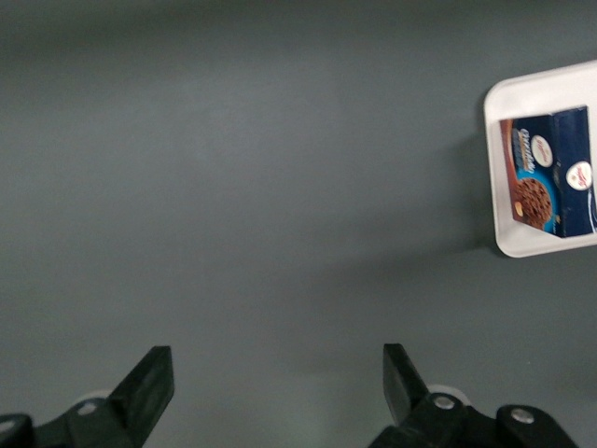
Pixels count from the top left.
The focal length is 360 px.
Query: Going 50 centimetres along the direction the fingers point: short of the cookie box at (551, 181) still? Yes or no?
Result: No.
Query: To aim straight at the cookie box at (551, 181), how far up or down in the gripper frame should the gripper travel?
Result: Target offset 6.5 centimetres up.
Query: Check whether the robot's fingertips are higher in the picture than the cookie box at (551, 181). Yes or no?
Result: No.
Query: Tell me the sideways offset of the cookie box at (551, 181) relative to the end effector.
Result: I'd say 28.5 centimetres to the right.
